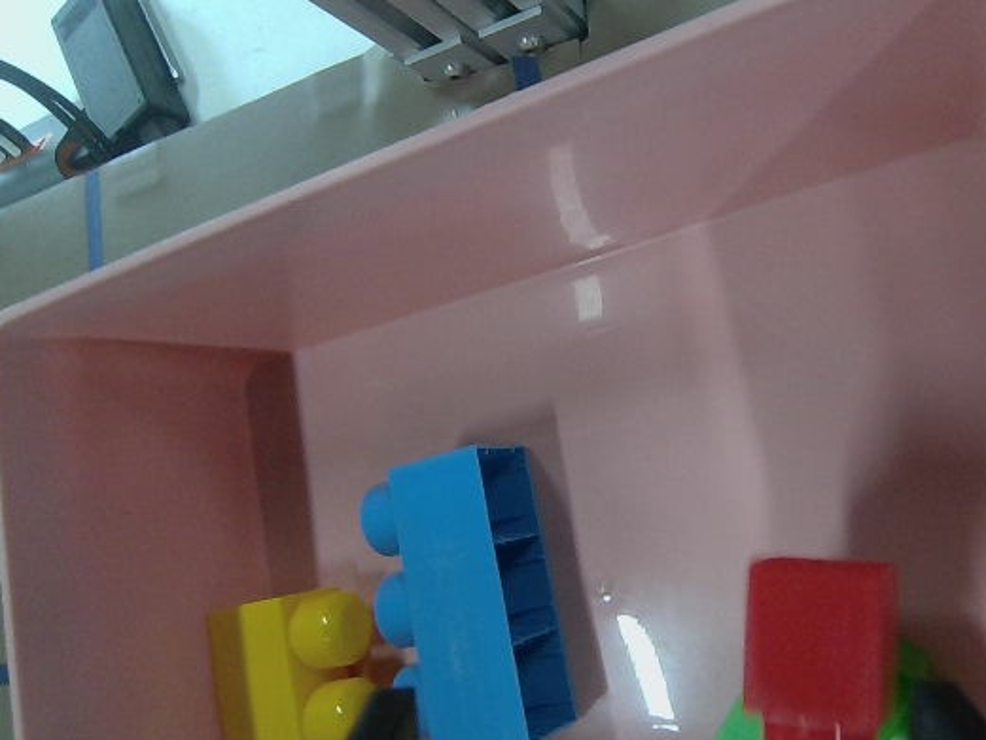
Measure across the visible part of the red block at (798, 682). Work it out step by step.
Physical size: about 3.4 cm
Edge pixels: (744, 680), (891, 687)
Apparent size = sqrt((891 - 744)^2 + (687 - 680)^2) = 147 px
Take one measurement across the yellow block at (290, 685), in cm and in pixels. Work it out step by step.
Physical size: about 5.2 cm
Edge pixels: (219, 697), (355, 676)
Apparent size = sqrt((355 - 219)^2 + (697 - 676)^2) = 138 px
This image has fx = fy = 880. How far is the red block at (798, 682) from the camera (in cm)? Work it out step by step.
Depth = focal length * physical size / apparent size = 880 * 3.4 / 147 = 20.4 cm
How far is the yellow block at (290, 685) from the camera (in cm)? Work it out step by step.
Depth = focal length * physical size / apparent size = 880 * 5.2 / 138 = 33.2 cm
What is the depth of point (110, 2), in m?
0.52
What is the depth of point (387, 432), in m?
0.34
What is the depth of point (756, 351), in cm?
28.0
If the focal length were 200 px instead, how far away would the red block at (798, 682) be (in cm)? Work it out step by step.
Depth = focal length * physical size / apparent size = 200 * 3.4 / 147 = 4.6 cm
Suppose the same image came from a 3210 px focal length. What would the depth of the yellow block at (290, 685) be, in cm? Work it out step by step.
Depth = focal length * physical size / apparent size = 3210 * 5.2 / 138 = 121.0 cm
